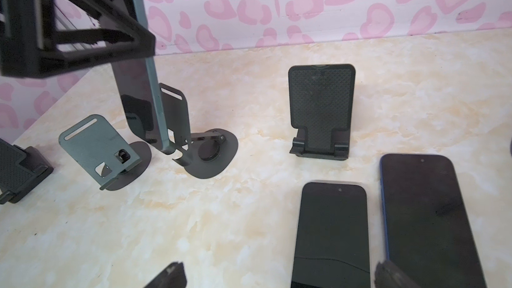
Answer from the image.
To fit around the black textured folding stand @ (320, 85), the fingers should spread 0.067m.
At its longest, the black textured folding stand @ (320, 85) measures roughly 0.103m.
From the lens, the black textured folding stand @ (320, 85) is about 0.219m away.
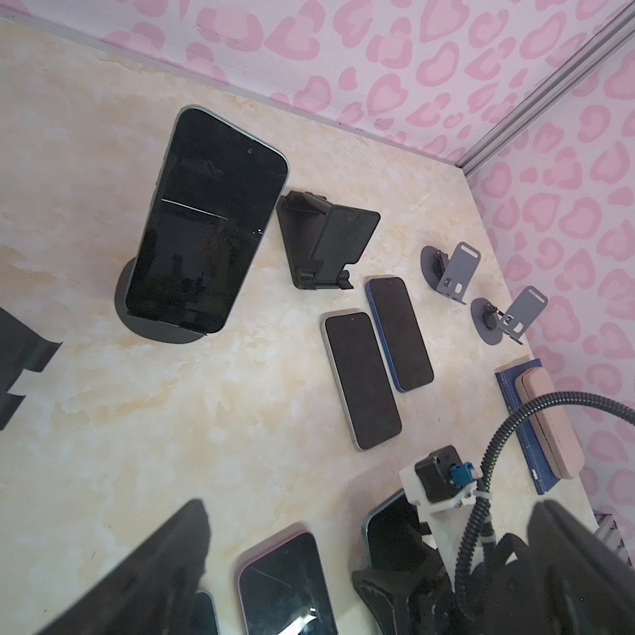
To fit around the phone stand @ (327, 232), the fingers should spread 0.098m.
From the lens, the phone stand @ (327, 232) is about 0.367m away.
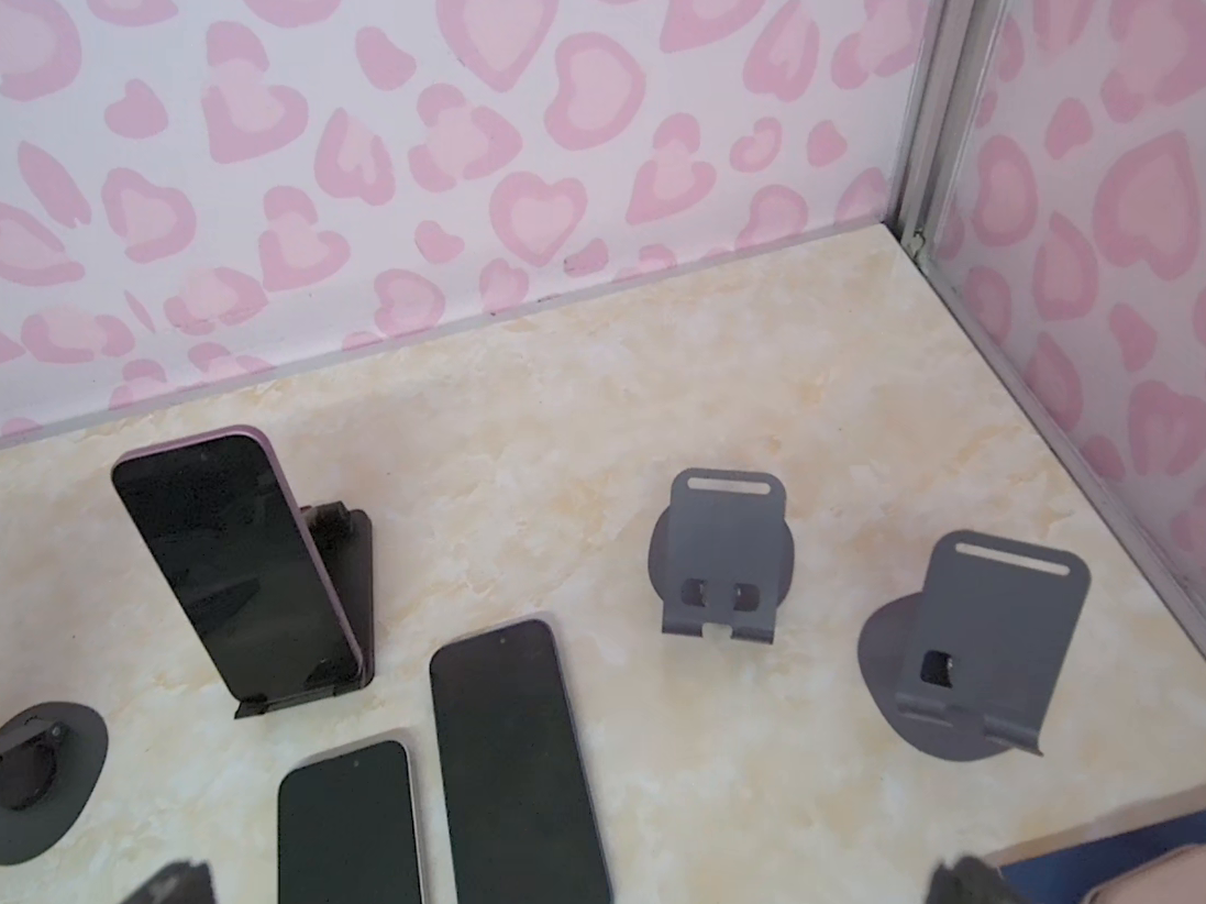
To fit around the grey phone stand @ (962, 651), the fingers should spread 0.097m.
From the lens, the grey phone stand @ (962, 651) is about 0.322m away.
